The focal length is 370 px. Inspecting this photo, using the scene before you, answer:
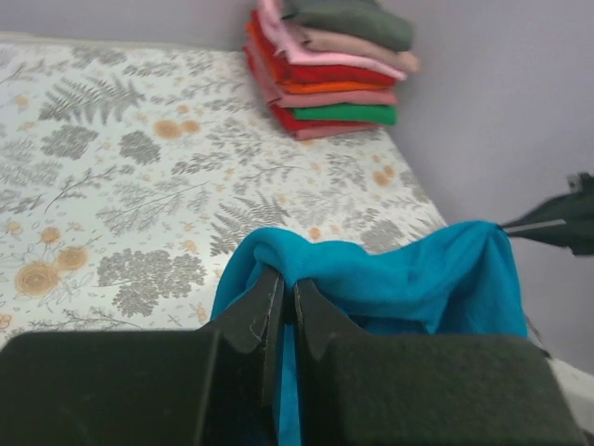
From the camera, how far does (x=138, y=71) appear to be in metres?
0.608

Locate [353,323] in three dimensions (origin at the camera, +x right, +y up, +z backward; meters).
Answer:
(0.015, -0.023, -0.087)

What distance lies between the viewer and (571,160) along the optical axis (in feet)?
2.040

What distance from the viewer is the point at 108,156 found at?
51.0 centimetres

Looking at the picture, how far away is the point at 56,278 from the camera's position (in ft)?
1.350

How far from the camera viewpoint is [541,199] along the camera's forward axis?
2.203ft

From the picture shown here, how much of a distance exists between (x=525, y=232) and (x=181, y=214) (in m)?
0.416

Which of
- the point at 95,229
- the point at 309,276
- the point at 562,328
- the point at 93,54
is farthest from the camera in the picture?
the point at 562,328

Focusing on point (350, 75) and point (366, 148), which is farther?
point (366, 148)

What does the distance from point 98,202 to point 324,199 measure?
1.192 feet

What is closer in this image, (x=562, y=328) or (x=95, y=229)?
(x=95, y=229)

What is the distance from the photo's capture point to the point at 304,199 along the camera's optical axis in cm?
63.7

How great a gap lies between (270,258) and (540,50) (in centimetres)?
71.7

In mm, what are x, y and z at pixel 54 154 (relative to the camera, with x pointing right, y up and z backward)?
(-312, 95, -477)

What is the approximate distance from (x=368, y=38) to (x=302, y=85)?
142 millimetres

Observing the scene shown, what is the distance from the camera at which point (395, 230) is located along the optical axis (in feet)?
2.307

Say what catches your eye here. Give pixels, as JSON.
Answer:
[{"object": "tee", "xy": [418, 279]}]

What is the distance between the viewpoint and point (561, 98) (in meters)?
0.611
